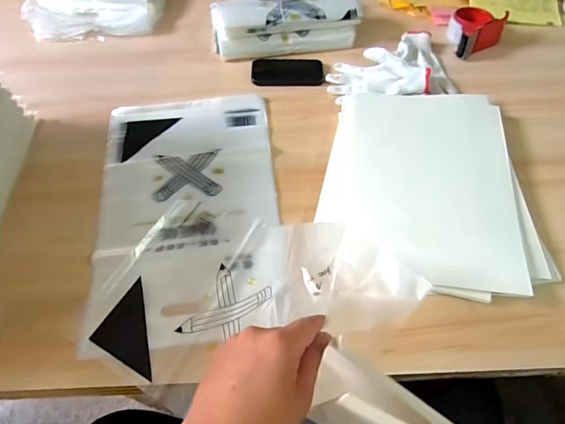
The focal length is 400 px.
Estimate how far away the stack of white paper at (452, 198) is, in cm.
67.7
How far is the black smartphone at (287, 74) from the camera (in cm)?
83.8
